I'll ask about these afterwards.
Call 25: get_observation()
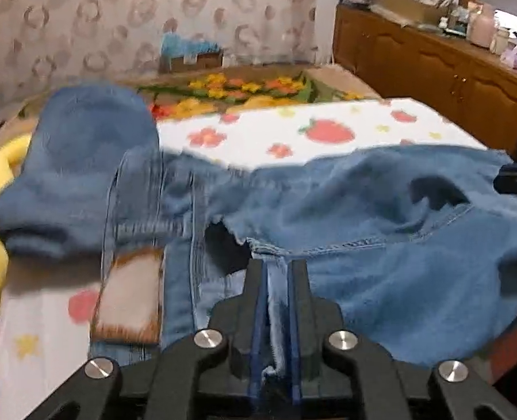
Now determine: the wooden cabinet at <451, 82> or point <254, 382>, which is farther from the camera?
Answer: the wooden cabinet at <451, 82>
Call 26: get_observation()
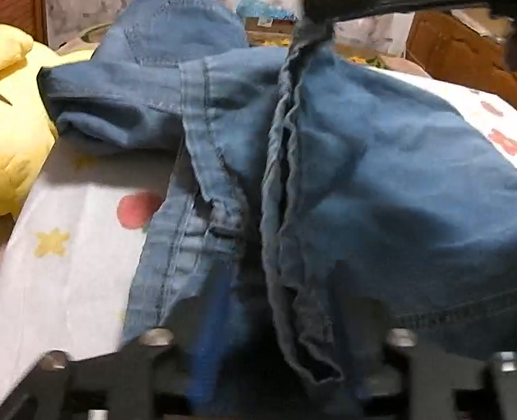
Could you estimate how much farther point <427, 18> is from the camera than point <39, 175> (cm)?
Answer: 166.1 centimetres
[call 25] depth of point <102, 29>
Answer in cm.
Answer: 177.0 centimetres
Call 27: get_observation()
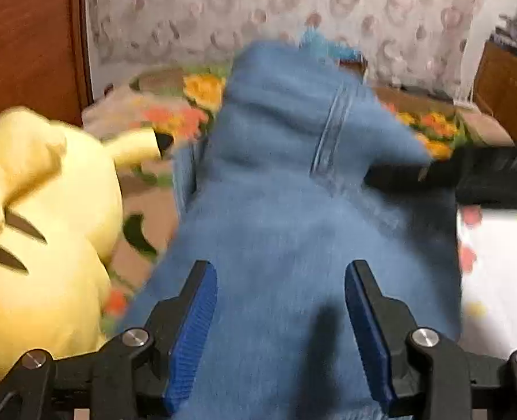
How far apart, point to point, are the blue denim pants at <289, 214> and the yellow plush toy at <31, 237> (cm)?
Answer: 33.4 centimetres
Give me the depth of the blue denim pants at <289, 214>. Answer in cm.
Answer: 17.5 centimetres
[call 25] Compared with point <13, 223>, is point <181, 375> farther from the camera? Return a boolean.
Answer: false
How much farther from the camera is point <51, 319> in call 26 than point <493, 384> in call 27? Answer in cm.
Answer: 10.1 centimetres
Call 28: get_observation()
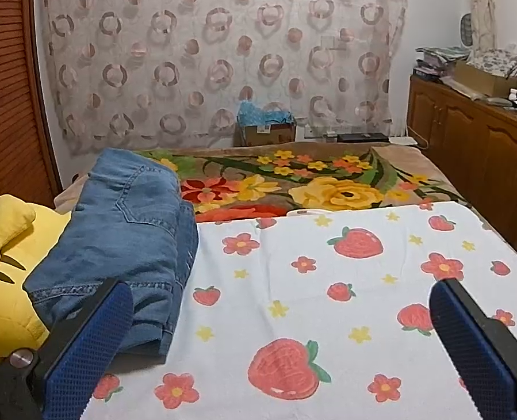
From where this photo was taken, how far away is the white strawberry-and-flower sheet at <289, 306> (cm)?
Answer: 43.6 centimetres
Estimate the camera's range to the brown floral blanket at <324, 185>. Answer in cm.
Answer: 132.8 centimetres
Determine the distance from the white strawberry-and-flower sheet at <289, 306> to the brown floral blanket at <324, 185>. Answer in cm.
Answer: 94.1 centimetres
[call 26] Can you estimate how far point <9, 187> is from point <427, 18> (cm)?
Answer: 241.4 centimetres
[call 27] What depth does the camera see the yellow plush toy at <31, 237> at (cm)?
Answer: 35.3 centimetres
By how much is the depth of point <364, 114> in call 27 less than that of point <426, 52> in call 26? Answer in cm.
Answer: 173.3 centimetres
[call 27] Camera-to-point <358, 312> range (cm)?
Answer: 10.0 centimetres
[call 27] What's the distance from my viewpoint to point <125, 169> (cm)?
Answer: 65.5 centimetres
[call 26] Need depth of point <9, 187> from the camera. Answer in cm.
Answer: 39.9 centimetres
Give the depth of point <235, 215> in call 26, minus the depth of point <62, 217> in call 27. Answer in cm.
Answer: -22.9 centimetres
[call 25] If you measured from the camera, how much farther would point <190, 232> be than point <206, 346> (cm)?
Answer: 19.7 centimetres
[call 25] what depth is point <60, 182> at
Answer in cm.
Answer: 31.9 centimetres
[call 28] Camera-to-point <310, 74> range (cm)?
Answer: 215.1 centimetres
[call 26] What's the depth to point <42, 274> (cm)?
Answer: 18.1 centimetres
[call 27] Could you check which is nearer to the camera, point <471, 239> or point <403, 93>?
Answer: point <471, 239>
